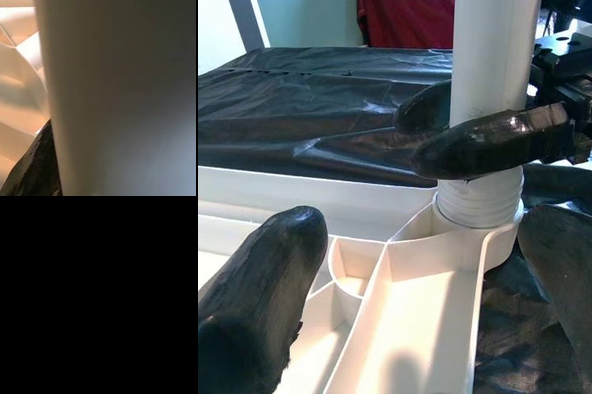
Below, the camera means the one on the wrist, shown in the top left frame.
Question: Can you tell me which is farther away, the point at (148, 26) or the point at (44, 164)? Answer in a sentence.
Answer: The more distant is the point at (44, 164).

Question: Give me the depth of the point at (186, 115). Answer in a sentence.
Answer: That's 5.1 cm.

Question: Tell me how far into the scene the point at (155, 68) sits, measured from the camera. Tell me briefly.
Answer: Depth: 4.8 cm.

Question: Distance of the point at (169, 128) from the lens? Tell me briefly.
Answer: Estimated at 5.3 cm.

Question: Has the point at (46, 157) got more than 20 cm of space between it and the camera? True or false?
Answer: false

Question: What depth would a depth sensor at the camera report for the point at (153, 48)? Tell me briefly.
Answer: Depth: 4.6 cm.

